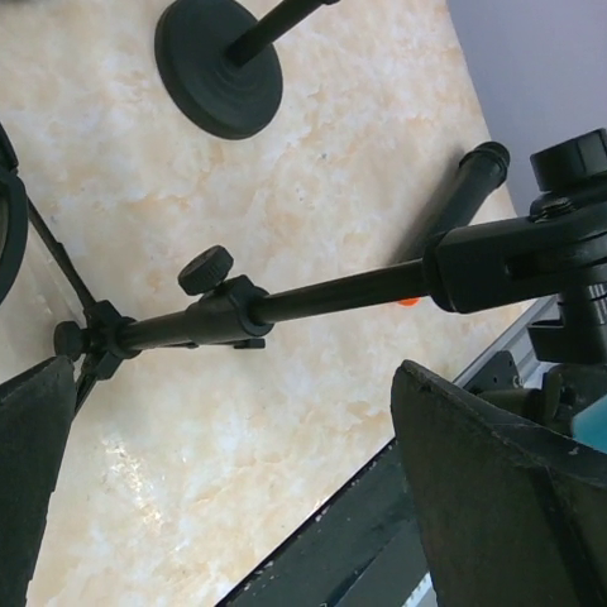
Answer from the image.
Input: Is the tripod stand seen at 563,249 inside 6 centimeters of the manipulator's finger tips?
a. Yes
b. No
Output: b. No
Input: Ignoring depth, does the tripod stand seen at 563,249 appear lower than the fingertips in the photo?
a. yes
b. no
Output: b. no
